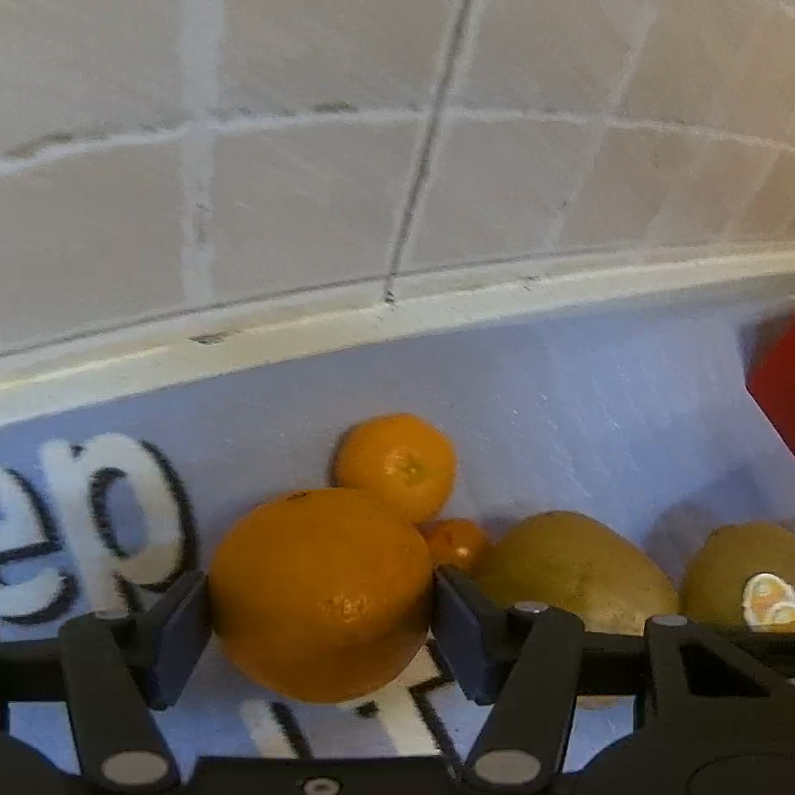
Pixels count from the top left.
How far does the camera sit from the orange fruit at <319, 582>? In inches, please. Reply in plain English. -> In this image, the depth of the orange fruit at <319, 582> is roughly 5.2 inches.
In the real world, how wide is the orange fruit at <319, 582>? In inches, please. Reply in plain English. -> The estimated width of the orange fruit at <319, 582> is 2.0 inches.
